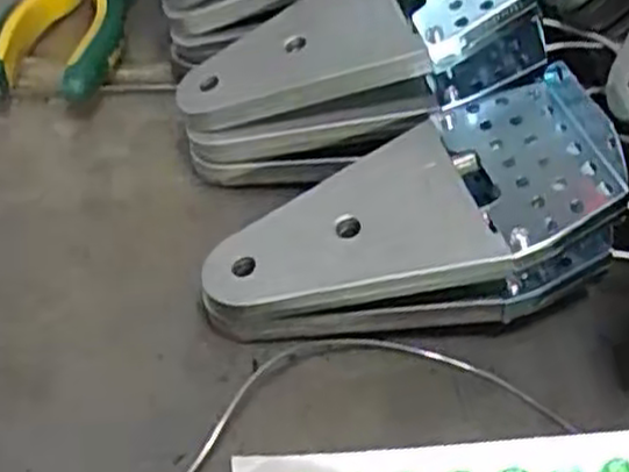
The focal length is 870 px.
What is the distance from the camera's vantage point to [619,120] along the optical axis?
280 millimetres

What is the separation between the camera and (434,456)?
211 mm

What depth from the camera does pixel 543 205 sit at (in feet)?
0.902

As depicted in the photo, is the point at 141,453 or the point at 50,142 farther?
the point at 50,142

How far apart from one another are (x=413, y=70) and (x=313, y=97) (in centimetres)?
3.8

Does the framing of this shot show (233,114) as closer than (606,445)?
No

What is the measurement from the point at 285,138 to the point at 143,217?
0.210 ft

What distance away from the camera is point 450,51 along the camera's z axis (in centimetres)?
30.2

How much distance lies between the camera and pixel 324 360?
29.7 centimetres

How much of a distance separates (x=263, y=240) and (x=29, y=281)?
0.087 metres

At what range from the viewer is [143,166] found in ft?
1.190

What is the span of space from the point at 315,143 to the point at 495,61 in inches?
2.94

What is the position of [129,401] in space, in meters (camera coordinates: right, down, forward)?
(-0.059, 0.053, 0.287)

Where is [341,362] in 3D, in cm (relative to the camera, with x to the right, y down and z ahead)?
(0.9, 4.3, 29.8)

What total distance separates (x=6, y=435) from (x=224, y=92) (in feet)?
0.461

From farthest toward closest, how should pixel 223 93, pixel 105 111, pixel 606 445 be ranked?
pixel 105 111 > pixel 223 93 > pixel 606 445

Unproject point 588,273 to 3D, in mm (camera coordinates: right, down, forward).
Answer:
(96, 13, 298)

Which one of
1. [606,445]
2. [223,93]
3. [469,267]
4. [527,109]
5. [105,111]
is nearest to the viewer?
[606,445]

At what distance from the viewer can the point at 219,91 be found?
1.093 ft

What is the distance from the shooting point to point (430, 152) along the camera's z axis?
0.298 meters

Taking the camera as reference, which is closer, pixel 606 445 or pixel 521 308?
pixel 606 445

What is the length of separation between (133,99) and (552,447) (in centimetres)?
24.8

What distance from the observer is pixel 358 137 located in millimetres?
331
